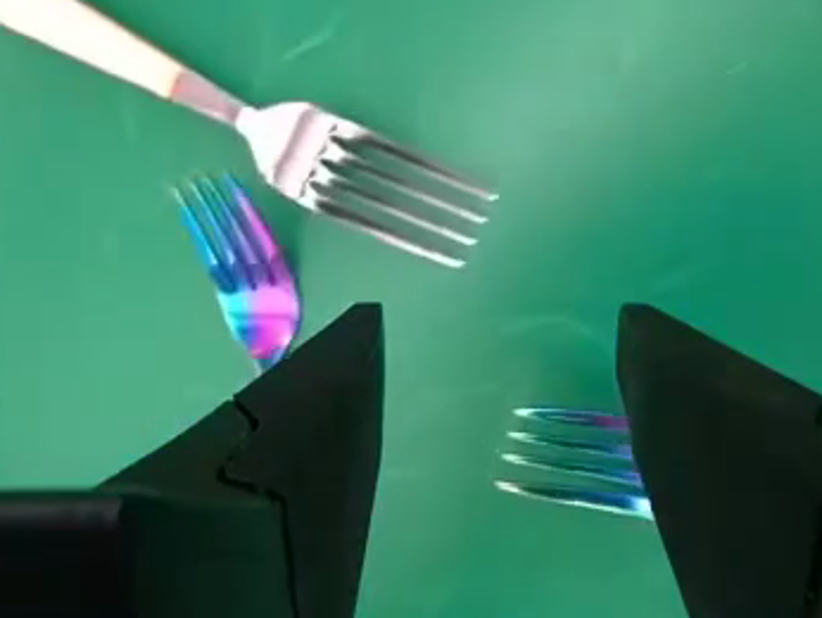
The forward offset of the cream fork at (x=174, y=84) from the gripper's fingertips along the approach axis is 12.6cm.
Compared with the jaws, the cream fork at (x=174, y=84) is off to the left.
